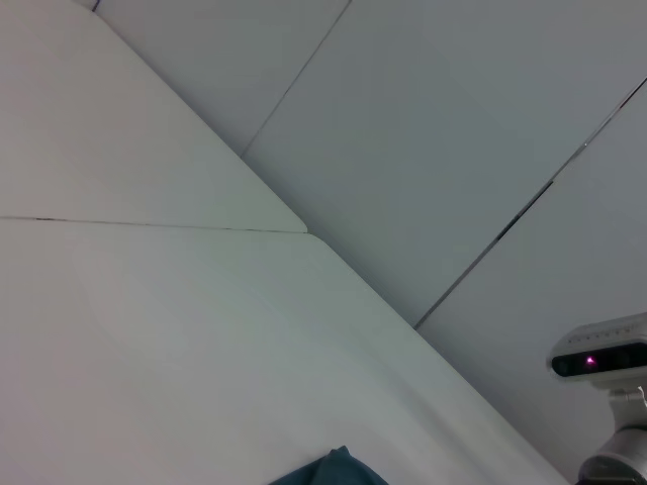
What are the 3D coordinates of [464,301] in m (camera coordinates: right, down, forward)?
(0.200, 0.075, 0.836)

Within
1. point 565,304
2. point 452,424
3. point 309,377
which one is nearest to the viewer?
point 309,377

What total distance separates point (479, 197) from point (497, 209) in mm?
29

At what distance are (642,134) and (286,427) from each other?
562 mm

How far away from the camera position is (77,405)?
0.345 meters

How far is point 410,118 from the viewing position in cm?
86.7

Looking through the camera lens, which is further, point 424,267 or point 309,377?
point 424,267

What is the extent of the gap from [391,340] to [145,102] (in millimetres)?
476

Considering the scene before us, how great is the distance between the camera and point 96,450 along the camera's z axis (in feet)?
1.080

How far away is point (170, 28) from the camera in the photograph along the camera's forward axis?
103.6 centimetres

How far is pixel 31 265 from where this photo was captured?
0.420 m

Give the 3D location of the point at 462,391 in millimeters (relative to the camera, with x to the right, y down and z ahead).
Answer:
(180, 179, 764)

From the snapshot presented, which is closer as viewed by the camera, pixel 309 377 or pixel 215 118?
pixel 309 377

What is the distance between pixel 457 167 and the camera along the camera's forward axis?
0.838 metres

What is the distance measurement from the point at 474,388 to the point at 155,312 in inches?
20.21

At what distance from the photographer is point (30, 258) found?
426 millimetres

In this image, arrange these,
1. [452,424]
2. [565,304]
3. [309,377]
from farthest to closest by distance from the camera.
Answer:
[565,304], [452,424], [309,377]

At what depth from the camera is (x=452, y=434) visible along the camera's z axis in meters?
0.641

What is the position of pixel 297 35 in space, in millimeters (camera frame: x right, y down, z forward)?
(-29, -322, 943)

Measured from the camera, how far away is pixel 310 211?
0.937 metres

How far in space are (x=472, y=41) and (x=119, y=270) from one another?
0.577m

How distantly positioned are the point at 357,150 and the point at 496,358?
1.151 feet
